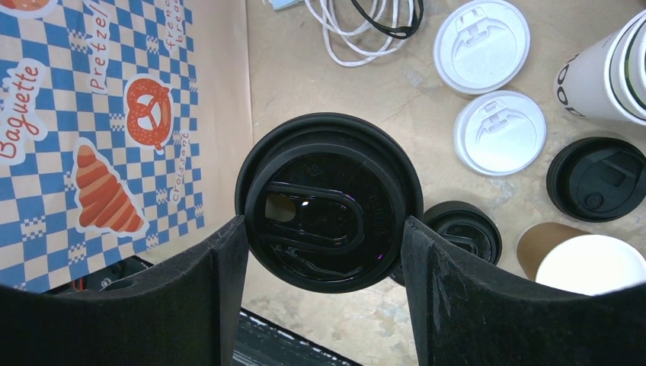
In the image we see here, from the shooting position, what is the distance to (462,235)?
13.60 inches

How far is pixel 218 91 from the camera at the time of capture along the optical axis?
347 millimetres

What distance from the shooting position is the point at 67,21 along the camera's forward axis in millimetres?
200

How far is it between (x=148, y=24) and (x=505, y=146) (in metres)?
0.346

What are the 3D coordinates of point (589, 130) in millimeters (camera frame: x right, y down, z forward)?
(272, -61, 342)

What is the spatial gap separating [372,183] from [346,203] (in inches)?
0.54

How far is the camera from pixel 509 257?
1.237 feet

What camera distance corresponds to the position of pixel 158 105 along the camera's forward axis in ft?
0.899

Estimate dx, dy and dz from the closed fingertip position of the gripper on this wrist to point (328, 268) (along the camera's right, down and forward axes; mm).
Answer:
(1, 21, 1)

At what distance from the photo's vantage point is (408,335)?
418mm

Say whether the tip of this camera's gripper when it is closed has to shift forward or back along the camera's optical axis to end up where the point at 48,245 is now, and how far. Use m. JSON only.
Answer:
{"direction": "forward", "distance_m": 0.046}

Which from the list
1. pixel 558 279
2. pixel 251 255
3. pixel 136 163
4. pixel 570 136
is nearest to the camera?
pixel 136 163

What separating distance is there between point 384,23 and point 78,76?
0.940 ft

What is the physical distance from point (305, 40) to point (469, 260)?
0.350 meters

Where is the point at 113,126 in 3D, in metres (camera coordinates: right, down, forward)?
(-0.155, -0.044, 0.234)

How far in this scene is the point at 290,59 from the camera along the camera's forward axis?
0.386 m

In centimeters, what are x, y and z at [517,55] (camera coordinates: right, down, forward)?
(18.1, -12.8, 31.5)

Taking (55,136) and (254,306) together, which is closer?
(55,136)

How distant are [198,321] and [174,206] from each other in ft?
0.772

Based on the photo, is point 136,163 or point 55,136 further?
point 136,163

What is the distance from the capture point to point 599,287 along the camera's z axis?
0.280 meters

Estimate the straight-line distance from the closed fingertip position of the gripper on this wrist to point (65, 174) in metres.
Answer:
0.173

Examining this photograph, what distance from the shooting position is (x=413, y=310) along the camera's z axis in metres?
0.123

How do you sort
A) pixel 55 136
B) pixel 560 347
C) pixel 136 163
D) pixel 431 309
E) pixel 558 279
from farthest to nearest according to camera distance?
pixel 558 279
pixel 136 163
pixel 55 136
pixel 431 309
pixel 560 347

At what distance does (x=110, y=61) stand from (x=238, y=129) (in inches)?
6.58

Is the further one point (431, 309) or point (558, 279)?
point (558, 279)

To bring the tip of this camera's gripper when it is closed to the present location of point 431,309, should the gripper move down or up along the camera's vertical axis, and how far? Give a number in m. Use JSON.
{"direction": "down", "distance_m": 0.021}
